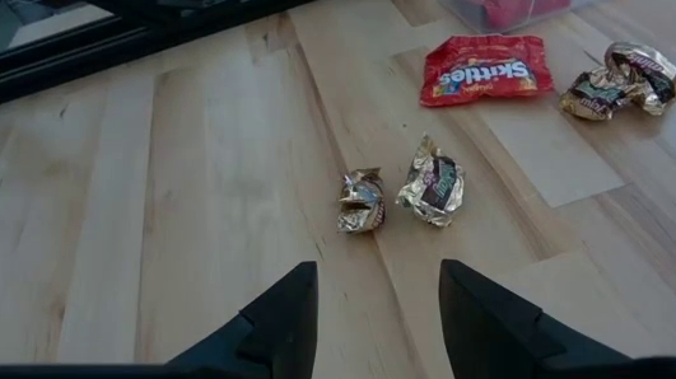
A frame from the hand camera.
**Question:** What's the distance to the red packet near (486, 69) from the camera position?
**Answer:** 28.3 cm

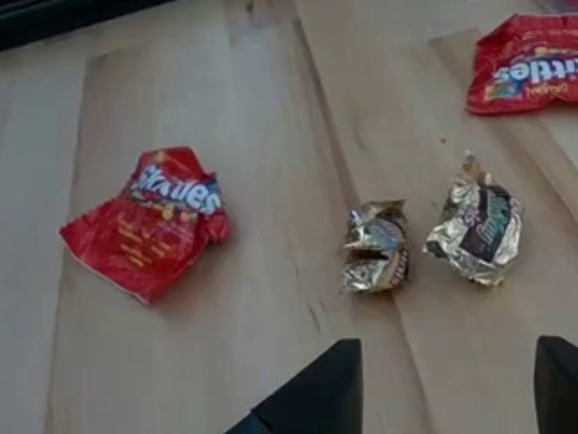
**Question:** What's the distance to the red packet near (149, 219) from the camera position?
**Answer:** 26.6 cm

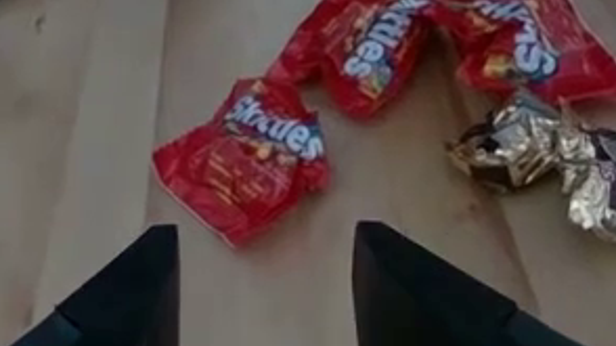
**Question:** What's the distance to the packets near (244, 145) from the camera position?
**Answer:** 28.0 cm

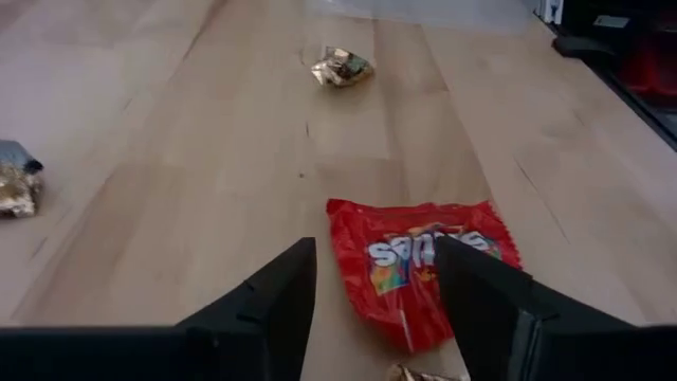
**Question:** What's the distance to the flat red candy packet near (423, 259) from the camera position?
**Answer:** 12.6 cm

